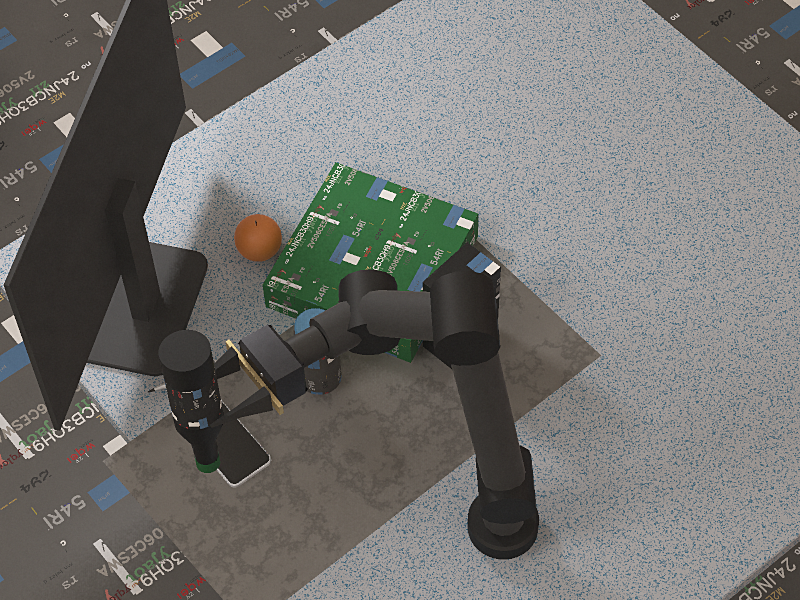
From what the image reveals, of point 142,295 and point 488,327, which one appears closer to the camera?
point 488,327

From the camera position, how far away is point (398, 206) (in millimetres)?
2735

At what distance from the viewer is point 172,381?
2112 mm

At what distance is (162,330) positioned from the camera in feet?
8.803

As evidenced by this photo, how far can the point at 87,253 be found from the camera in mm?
2437

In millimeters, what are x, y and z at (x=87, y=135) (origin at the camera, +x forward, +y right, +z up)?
(2345, -397, 209)

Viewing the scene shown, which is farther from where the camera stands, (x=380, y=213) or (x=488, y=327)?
(x=380, y=213)

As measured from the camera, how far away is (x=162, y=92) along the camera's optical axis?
2631 mm

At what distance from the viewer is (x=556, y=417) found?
2606 mm

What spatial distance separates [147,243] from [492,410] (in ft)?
2.178

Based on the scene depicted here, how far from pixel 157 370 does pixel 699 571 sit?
812 millimetres

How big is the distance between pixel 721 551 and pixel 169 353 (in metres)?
0.842

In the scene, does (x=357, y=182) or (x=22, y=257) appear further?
(x=357, y=182)

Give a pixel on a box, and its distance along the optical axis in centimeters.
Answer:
[365, 239], 270.3 centimeters

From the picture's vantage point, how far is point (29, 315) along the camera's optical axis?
226.0 centimetres

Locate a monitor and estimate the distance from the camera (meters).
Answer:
(107,223), 2.497 meters

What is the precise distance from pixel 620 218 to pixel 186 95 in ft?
4.371

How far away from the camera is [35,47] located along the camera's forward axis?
12.827ft

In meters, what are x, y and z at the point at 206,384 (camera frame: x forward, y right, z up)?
(2.126, -0.223, -0.097)
